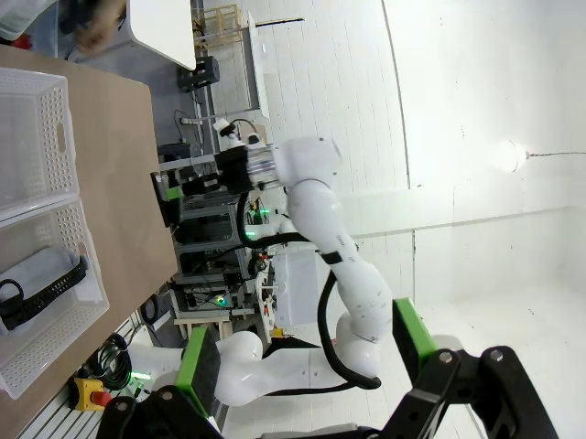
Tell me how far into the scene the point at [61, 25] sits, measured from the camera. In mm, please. 1241 millimeters
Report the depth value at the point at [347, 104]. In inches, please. 141.5 inches
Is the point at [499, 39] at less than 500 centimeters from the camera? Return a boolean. true
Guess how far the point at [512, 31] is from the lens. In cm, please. 298.8 centimeters
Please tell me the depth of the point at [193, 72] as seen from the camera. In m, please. 3.073 meters
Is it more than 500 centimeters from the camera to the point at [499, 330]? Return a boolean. false
